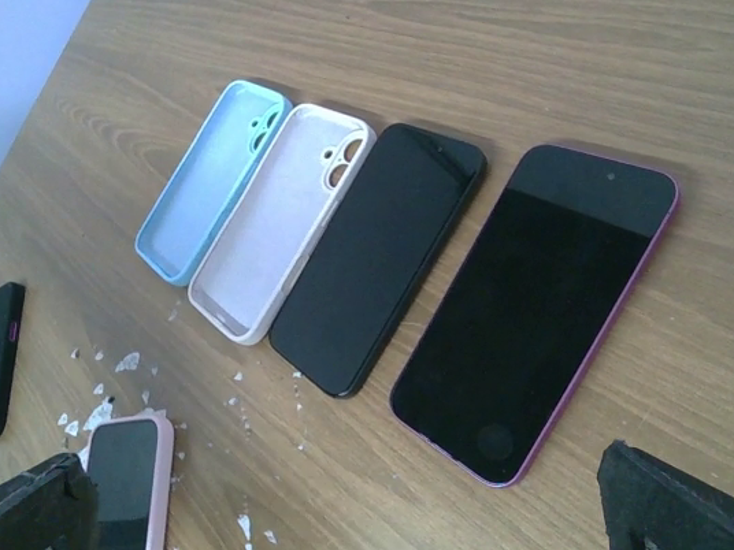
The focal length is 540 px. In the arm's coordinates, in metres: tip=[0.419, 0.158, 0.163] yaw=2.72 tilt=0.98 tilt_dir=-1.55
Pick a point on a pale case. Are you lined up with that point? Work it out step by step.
Pale case: pixel (282, 216)
Spot straight below the gripper: (549, 498)
Error right in the image: about -0.137 m
Error up in the image: about 0.169 m
Image right, in the arm's axes = (cos(yaw), sin(yaw)) = (cos(2.72), sin(2.72)) = (-0.912, 0.409)
Image up, in the arm's axes = (-sin(yaw), cos(yaw)) = (-0.409, -0.912)
Move = error right * image right + error up * image up = -0.137 * (-0.912, 0.409) + 0.169 * (-0.409, -0.912) = (0.056, -0.210) m
New position = tip + move = (0.419, 0.158) + (0.056, -0.210) = (0.475, -0.052) m
Length of the move = sqrt(0.056^2 + (-0.210)^2) = 0.217 m
Lined up (within 0.02 m)? 0.217 >= 0.02, so no
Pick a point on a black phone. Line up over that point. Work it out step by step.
Black phone: pixel (378, 255)
Spot straight below the gripper: (549, 498)
Error right in the image: about -0.069 m
Error up in the image: about 0.122 m
Image right, in the arm's axes = (cos(yaw), sin(yaw)) = (cos(2.72), sin(2.72)) = (-0.912, 0.409)
Image up, in the arm's axes = (-sin(yaw), cos(yaw)) = (-0.409, -0.912)
Move = error right * image right + error up * image up = -0.069 * (-0.912, 0.409) + 0.122 * (-0.409, -0.912) = (0.013, -0.139) m
New position = tip + move = (0.419, 0.158) + (0.013, -0.139) = (0.432, 0.019) m
Length of the move = sqrt(0.013^2 + (-0.139)^2) = 0.140 m
Already lined up (within 0.02 m)? 0.140 >= 0.02, so no
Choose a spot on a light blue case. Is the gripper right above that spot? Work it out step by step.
Light blue case: pixel (210, 181)
Spot straight below the gripper: (549, 498)
Error right in the image: about -0.206 m
Error up in the image: about 0.221 m
Image right, in the arm's axes = (cos(yaw), sin(yaw)) = (cos(2.72), sin(2.72)) = (-0.912, 0.409)
Image up, in the arm's axes = (-sin(yaw), cos(yaw)) = (-0.409, -0.912)
Move = error right * image right + error up * image up = -0.206 * (-0.912, 0.409) + 0.221 * (-0.409, -0.912) = (0.097, -0.286) m
New position = tip + move = (0.419, 0.158) + (0.097, -0.286) = (0.516, -0.128) m
Length of the move = sqrt(0.097^2 + (-0.286)^2) = 0.302 m
Lined up (within 0.02 m)? 0.302 >= 0.02, so no
